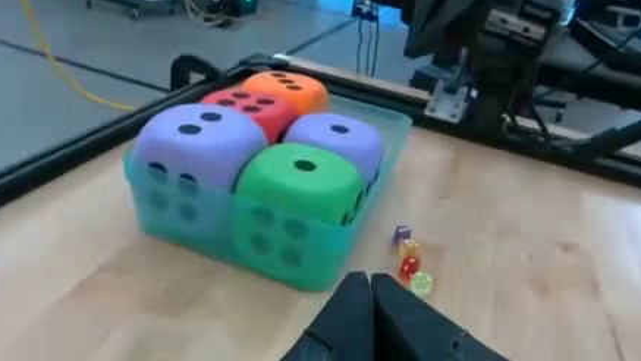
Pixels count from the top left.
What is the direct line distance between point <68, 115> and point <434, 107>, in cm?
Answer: 223.1
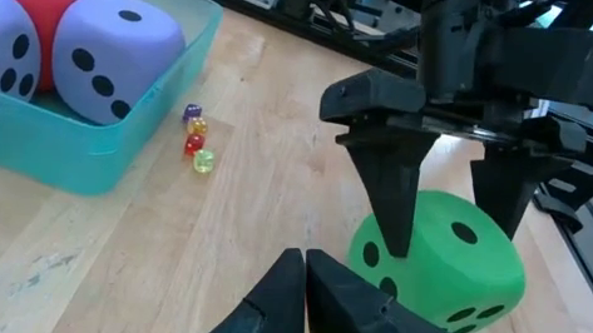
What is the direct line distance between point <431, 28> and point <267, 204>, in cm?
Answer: 16.9
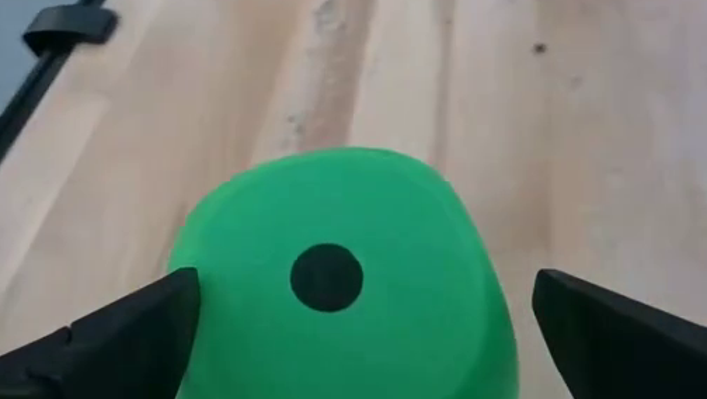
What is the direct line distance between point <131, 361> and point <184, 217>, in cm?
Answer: 10.0
